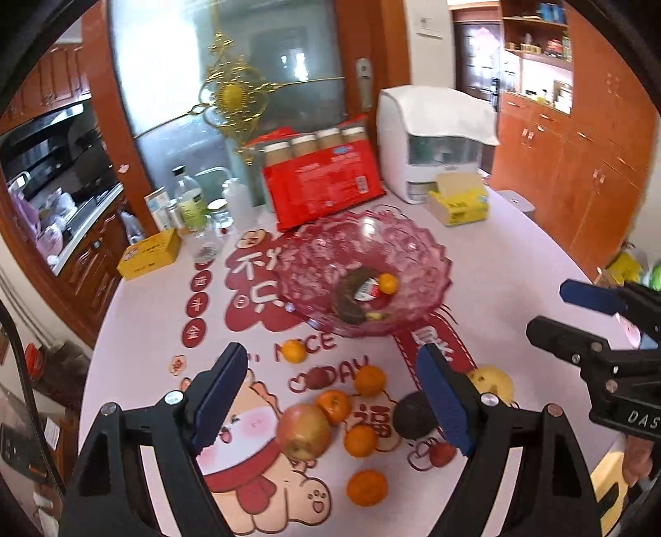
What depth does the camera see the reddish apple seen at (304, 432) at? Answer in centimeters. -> It's about 22.1 centimeters away.
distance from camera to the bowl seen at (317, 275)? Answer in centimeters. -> 45.8 centimeters or so.
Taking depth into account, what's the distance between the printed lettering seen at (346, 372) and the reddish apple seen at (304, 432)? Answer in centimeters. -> I get 12.2 centimeters.
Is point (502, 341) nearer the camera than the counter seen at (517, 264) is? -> Yes.
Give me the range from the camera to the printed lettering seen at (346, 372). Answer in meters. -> 0.330 meters or so.
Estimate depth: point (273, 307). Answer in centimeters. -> That's 42.5 centimeters.
